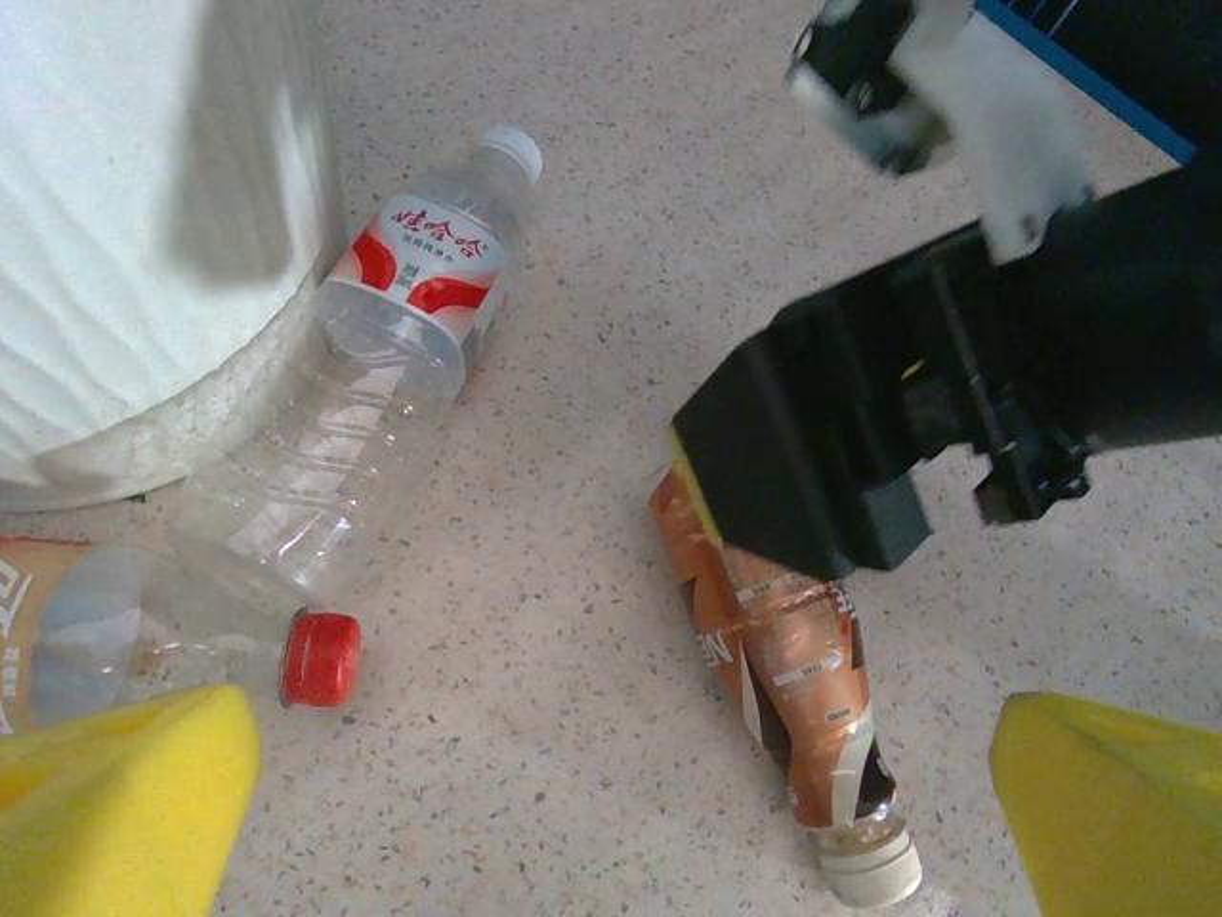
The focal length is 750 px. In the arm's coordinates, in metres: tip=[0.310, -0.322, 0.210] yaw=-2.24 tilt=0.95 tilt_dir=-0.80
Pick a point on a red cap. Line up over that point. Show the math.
Red cap: at (325, 639)
Going straight down, the gripper lands at: (528, 794)
Offset right in the picture ~ -0.070 m
Offset up in the picture ~ 0.043 m
Picture right, in the arm's axes = (cos(yaw), sin(yaw)) = (cos(-2.24), sin(-2.24)) = (-0.620, -0.784)
Picture up, in the arm's axes = (-sin(yaw), cos(yaw)) = (0.784, -0.620)
Move = offset right * picture right + offset up * picture up = -0.070 * (-0.620, -0.784) + 0.043 * (0.784, -0.620) = (0.077, 0.028) m
New position = tip + move = (0.310, -0.322) + (0.077, 0.028) = (0.387, -0.294) m
Distance to move = sqrt(0.077**2 + 0.028**2) = 0.082 m
Lined up already (within 0.02 m)? 0.082 >= 0.02, so no
